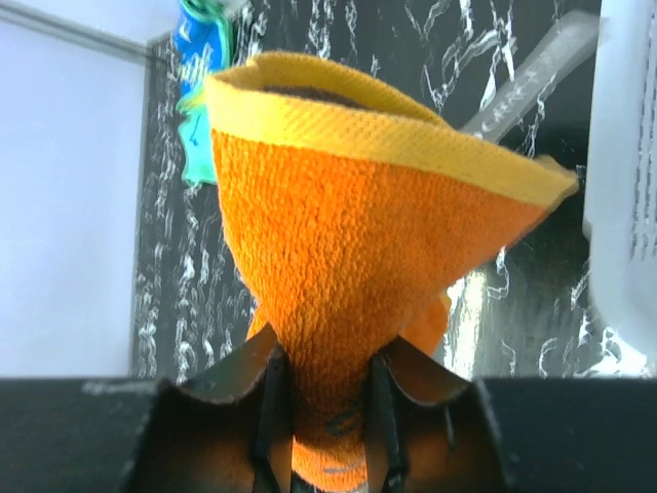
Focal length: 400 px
What's the z-distance of the point at x=466, y=200 from the camera?
A) 45 mm
B) 161 mm
C) 85 mm
D) 24 mm

C

Where along the depth axis is the point at x=129, y=50, counting from the camera?
A) 453 mm
B) 799 mm

B

What's the distance from my viewpoint to the point at x=455, y=215?
A) 86 mm
B) 39 mm
C) 189 mm

A

Estimate depth: the point at x=468, y=229.
A) 89 mm
B) 44 mm
C) 22 mm
D) 11 mm

A

Between the point at x=508, y=327 and the point at x=266, y=63, how far is it?
A) 459 mm
B) 290 mm

B

What is the distance between the camera and the point at x=266, y=63?
A) 220 mm
B) 103 mm

B

Would you say the point at x=508, y=327 or the point at x=274, y=347 is farther from the camera?
A) the point at x=508, y=327
B) the point at x=274, y=347

A

